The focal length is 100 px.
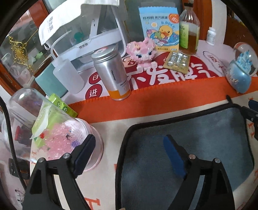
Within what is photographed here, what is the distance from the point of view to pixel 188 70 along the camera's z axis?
0.23 meters

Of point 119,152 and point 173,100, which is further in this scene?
point 173,100

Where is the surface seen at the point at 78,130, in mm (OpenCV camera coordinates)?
(-84, 35, 148)

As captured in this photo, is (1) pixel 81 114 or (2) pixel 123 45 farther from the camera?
(2) pixel 123 45

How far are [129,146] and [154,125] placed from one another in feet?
0.19

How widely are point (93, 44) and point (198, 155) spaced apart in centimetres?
37.6

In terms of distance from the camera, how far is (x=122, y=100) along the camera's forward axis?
0.734ft

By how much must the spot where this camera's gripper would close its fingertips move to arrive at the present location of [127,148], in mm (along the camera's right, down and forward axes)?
(-1, 30, 26)

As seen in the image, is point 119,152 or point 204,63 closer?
point 119,152

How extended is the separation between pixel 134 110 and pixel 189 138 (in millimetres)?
121

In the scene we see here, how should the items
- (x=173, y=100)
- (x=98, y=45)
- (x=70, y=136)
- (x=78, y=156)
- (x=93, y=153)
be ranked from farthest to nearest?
(x=98, y=45), (x=173, y=100), (x=93, y=153), (x=70, y=136), (x=78, y=156)

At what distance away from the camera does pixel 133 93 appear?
22.8 cm

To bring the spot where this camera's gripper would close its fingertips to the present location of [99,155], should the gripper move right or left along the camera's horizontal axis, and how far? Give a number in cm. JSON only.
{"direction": "left", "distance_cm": 5.3}

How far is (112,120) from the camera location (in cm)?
20.4

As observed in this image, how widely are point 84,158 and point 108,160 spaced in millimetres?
97

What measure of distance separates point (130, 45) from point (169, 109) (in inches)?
6.94

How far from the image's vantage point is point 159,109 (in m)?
0.19

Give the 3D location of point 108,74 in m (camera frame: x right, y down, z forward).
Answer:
(-0.036, -0.062, 0.170)

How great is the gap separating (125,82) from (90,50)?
185mm

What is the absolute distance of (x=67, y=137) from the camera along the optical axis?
125 millimetres

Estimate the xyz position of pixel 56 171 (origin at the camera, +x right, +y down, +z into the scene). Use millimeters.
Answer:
(-61, 52, 55)

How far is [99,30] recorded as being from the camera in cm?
21.9

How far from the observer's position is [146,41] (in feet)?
0.67

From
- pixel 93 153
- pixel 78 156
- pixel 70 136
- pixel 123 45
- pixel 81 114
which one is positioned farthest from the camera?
pixel 123 45

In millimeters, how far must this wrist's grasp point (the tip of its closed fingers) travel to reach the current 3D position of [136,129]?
42

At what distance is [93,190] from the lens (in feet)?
0.45

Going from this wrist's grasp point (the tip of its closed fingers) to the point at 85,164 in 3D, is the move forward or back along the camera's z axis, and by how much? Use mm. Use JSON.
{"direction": "back", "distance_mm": 54}
